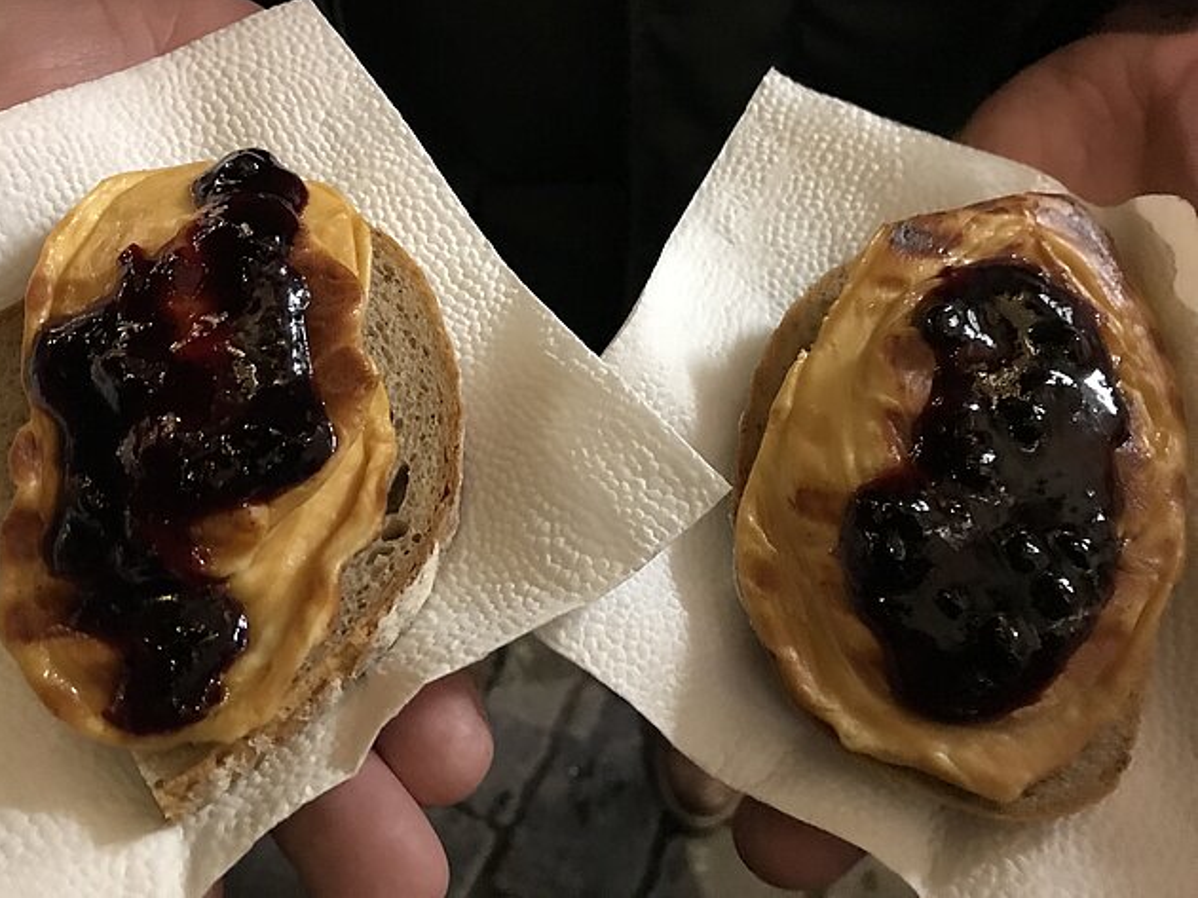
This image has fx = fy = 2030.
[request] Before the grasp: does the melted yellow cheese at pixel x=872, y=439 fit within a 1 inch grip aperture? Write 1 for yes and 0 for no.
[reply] 0
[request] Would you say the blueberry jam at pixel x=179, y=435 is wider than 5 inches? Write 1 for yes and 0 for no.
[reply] 0
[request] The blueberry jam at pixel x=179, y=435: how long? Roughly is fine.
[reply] 4 inches
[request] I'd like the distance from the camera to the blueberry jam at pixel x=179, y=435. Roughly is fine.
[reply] 13 inches
